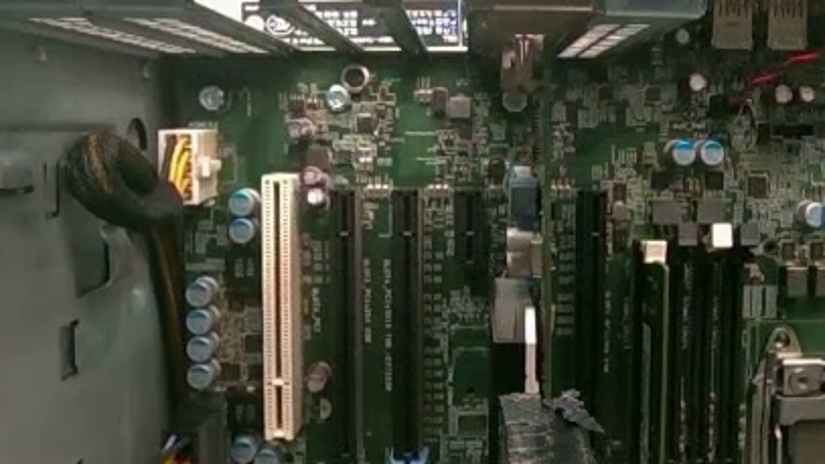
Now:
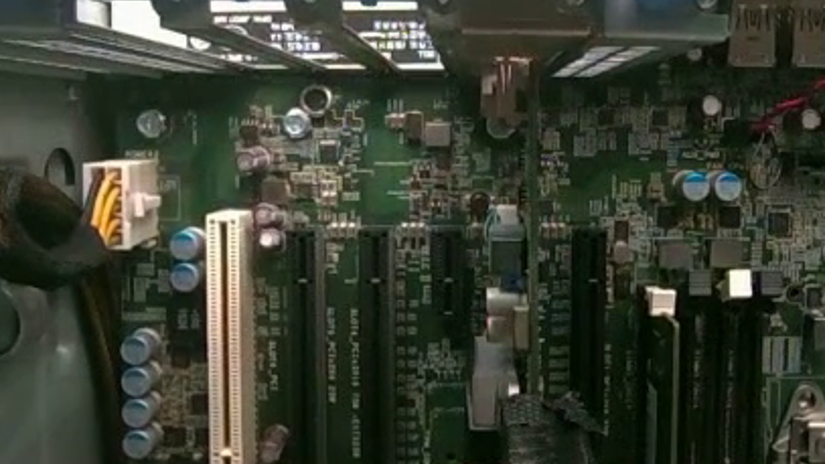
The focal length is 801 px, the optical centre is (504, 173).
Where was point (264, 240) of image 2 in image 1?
[311, 198]
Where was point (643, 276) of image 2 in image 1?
[639, 232]
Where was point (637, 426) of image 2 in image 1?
[633, 363]
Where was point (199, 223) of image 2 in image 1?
[254, 184]
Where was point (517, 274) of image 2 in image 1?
[533, 216]
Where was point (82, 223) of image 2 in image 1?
[161, 179]
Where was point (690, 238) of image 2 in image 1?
[679, 198]
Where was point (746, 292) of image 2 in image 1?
[728, 243]
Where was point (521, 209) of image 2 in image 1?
[535, 168]
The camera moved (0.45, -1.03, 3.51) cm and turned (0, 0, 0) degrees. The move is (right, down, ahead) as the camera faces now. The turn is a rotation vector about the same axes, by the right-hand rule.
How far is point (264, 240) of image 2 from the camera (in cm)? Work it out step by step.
Match in image 1: (311, 198)
Lens distortion: small
Corrected for the turn = (311, 198) rotated by (0, 0, 0) degrees = (311, 198)
Disparity in x = 311 - 264 = 47 px
Pixels from centre = 311 - 504 = -193 px
Depth = (focal length · move right - pixels from centre · move ahead) / disparity = (801 · 0.45 - (-193) · 3.51) / 47 = (360.45 - (-677.43)) / 47 = 1037.88 / 47 = 22.1 cm
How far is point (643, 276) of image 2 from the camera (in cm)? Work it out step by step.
Match in image 1: (639, 232)
Lens distortion: small
Corrected for the turn = (639, 232) rotated by (0, 0, 0) degrees = (639, 232)
Disparity in y = 232 - 276 = -44 px
Pixels from centre = 232 - 173 = 59 px
Depth = (focal length · move down - pixels from centre · move ahead) / disparity = (801 · (-1.03) - 59 · 3.51) / (-44) = (-825.03 - 207.09) / (-44) = -1032.12 / (-44) = 23.5 cm
